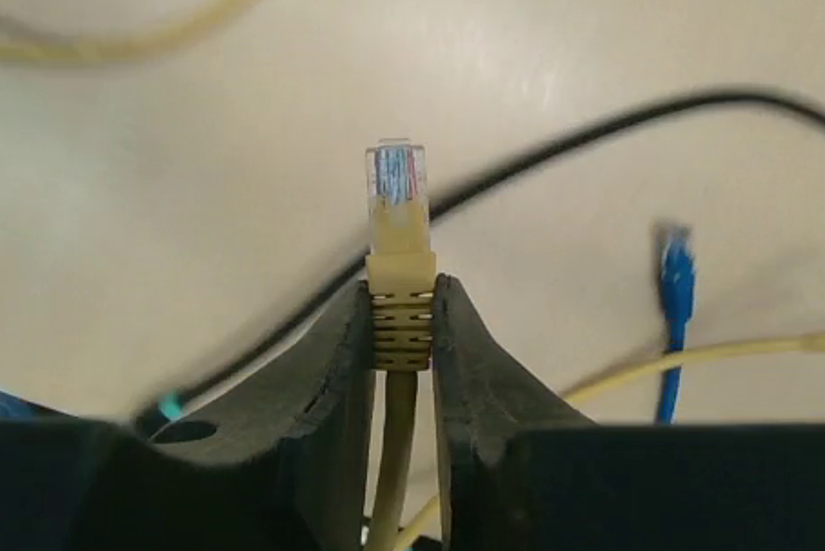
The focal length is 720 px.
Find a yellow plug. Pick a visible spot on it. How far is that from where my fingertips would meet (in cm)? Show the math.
Where the fingertips would meet: at (405, 296), depth ≈ 14.9 cm
Yellow plug: at (400, 262), depth ≈ 13.6 cm
Forward = object depth − fingertip depth = 13.6 − 14.9 = -1.3 cm
Right of the fingertips ≈ 0.0 cm
Down from the fingertips ≈ -0.8 cm
Straight-line distance = √(forward² + right² + down²) = √((-1.3)² + 0.0² + (-0.8)²) = 1.5 cm
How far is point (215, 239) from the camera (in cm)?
28.8
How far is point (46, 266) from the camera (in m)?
0.276
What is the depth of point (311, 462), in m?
0.067
